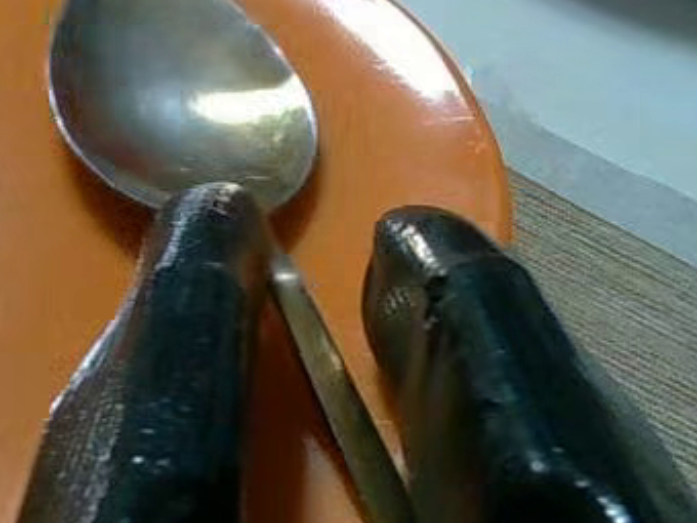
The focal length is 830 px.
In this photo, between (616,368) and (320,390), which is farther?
(616,368)

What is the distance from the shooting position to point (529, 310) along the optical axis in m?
0.078

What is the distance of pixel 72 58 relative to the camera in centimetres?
13.1

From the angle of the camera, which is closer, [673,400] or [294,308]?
[294,308]

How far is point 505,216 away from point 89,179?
0.220ft

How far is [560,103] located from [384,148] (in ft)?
0.170

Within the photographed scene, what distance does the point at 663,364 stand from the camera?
0.445 ft

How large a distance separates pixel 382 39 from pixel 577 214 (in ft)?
0.161

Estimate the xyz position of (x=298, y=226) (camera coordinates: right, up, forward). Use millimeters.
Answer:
(-8, 6, 130)

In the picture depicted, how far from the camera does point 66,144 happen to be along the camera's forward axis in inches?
4.98

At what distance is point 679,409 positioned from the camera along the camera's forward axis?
13.0 centimetres

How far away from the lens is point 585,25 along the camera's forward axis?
205 millimetres

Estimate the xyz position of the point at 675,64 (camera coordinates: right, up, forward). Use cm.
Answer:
(7.7, 4.7, 20.3)

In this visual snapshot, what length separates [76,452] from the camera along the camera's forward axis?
0.203 ft

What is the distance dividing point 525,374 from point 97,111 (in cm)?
8.6

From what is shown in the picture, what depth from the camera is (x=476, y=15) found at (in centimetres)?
19.4

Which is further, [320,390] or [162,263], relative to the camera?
[320,390]
